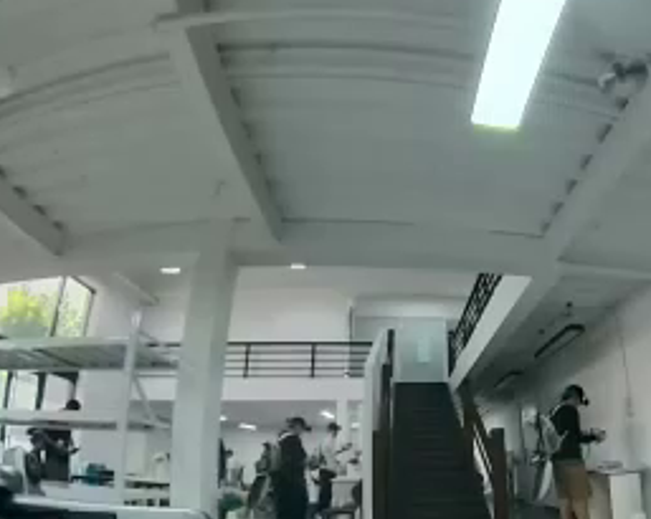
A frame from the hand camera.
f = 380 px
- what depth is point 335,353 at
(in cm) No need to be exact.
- 656 centimeters.
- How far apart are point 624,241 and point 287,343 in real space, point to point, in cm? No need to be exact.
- Looks like 549 centimeters.
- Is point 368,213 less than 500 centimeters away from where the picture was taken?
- yes
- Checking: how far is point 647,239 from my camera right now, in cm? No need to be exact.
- 260 centimeters from the camera.
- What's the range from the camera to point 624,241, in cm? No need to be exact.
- 271 centimeters from the camera.
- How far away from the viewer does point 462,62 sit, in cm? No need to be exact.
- It's about 189 centimeters away.
